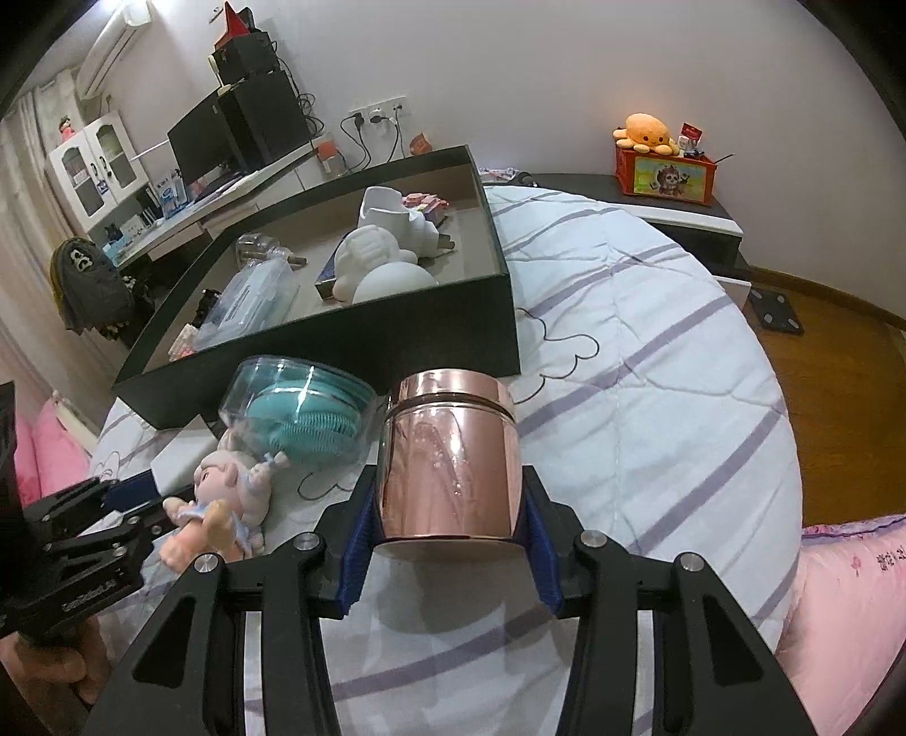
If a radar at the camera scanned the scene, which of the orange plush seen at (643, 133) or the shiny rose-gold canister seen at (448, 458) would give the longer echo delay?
the orange plush
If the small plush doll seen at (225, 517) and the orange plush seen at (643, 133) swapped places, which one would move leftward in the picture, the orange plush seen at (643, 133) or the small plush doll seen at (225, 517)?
the orange plush
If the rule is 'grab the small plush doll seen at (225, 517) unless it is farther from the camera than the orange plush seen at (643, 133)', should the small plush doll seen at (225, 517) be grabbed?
yes
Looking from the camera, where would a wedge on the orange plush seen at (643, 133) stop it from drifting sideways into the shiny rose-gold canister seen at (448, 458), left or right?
left
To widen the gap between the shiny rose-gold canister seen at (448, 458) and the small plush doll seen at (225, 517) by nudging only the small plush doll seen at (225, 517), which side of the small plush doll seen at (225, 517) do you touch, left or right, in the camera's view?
right
